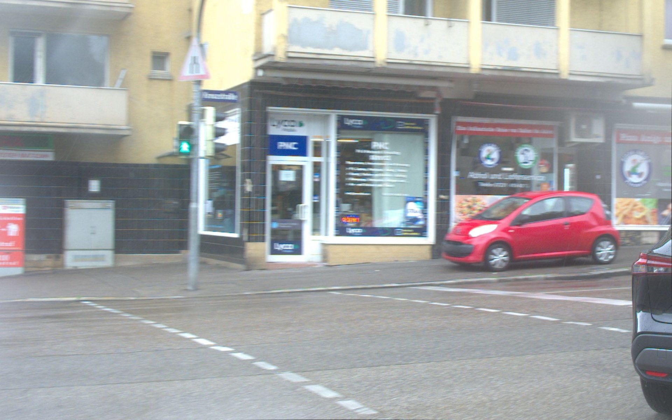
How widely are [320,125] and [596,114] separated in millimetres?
6218

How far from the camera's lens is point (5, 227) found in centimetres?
2788

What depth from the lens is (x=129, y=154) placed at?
29285 millimetres

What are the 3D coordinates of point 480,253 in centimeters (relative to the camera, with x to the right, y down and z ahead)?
(279, 91, 2279)

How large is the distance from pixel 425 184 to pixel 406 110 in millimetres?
1644

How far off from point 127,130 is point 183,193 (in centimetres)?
242

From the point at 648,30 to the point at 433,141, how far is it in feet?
18.6

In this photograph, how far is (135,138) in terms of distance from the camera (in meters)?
29.3

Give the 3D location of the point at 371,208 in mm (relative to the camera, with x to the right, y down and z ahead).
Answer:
(811, 47, 25714)

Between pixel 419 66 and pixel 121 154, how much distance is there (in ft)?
29.3

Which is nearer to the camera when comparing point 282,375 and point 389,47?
point 282,375

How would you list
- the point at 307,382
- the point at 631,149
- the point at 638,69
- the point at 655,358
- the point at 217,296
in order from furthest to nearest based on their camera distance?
the point at 631,149 → the point at 638,69 → the point at 217,296 → the point at 307,382 → the point at 655,358

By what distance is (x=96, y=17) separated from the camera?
29.0 m

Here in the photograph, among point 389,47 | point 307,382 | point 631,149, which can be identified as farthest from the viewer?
point 631,149

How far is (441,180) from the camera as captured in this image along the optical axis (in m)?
25.6

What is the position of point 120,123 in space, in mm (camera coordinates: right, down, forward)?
(-5003, -1922, 28085)

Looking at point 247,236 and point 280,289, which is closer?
point 280,289

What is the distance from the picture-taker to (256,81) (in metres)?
24.4

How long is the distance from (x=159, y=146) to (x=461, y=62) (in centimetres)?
886

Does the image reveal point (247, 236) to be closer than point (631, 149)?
Yes

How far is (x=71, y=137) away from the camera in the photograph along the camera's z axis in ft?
94.7

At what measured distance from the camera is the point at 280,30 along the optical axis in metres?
23.3

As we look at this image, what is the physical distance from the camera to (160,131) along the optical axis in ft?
96.9
